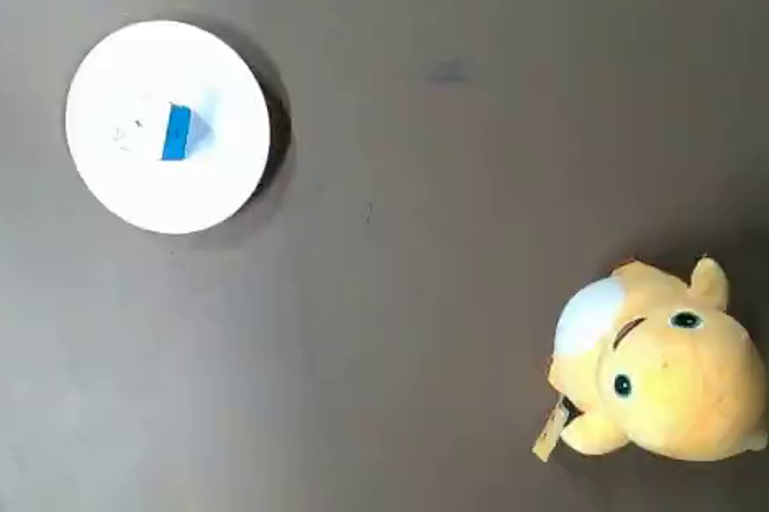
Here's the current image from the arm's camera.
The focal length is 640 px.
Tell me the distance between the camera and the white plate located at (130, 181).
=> ~23.1 inches.
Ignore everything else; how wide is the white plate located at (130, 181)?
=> ~7.6 inches.
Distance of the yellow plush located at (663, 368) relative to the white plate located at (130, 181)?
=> ~19.3 inches.
